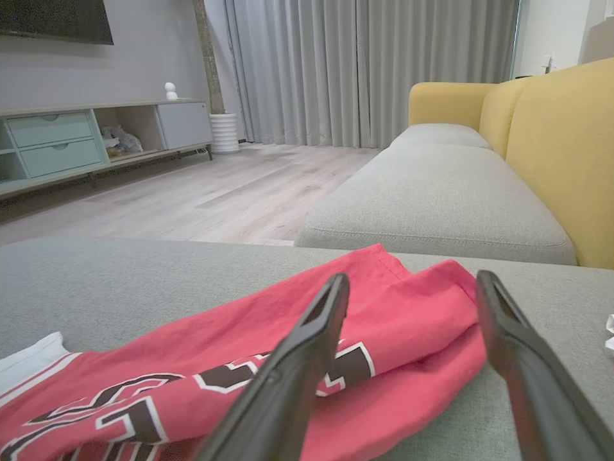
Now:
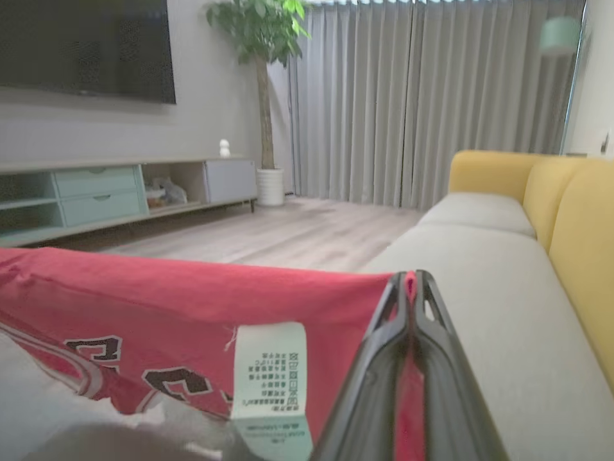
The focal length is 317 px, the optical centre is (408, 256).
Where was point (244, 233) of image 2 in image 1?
[210, 177]
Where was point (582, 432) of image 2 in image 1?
[535, 226]
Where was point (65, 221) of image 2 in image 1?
[28, 173]
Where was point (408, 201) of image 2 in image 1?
[367, 141]
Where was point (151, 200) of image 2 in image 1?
[108, 149]
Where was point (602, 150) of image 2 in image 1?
[546, 72]
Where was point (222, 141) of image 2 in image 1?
[168, 84]
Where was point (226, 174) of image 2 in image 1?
[179, 119]
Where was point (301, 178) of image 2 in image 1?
[252, 123]
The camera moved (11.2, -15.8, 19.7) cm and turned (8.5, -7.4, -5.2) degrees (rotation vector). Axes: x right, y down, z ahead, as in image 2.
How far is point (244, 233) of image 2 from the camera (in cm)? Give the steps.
In image 1: (210, 177)
Lens distortion: small
Without the rotation = (210, 177) rotated by (-8.5, 7.4, 5.2) degrees = (272, 215)
Shift in x = 272 - 244 = 28 px
Pixels from centre = 272 - 408 = -136 px
Depth = (focal length · move right - pixels from centre · move ahead) / shift = (317 · 11.2 - (-136) · 19.7) / 28 = (3550.4 - (-2679.2)) / 28 = 6229.6 / 28 = 222.5 cm
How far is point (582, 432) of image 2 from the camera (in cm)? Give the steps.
In image 1: (535, 226)
Lens distortion: small
Without the rotation = (535, 226) rotated by (-8.5, 7.4, 5.2) degrees = (586, 287)
Shift in y = 287 - 432 = -145 px
Pixels from centre = 287 - 256 = 31 px
Depth = (focal length · move down - pixels from centre · move ahead) / shift = (317 · (-15.8) - 31 · 19.7) / (-145) = (-5008.6 - 610.7) / (-145) = -5619.3 / (-145) = 38.8 cm
